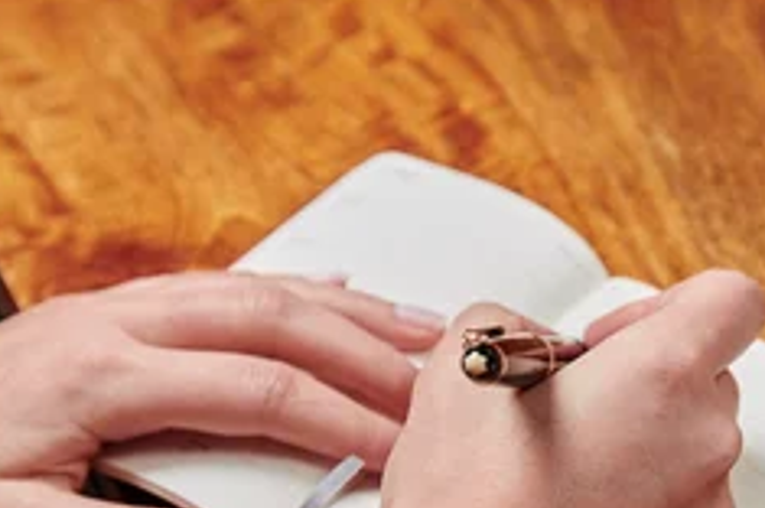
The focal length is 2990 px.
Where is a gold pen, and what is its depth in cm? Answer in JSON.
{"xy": [515, 356], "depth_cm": 75.2}
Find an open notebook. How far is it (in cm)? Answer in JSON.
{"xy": [457, 271], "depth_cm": 87.8}
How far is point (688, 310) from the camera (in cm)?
78.3
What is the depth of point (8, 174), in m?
0.949
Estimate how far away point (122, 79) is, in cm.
98.2
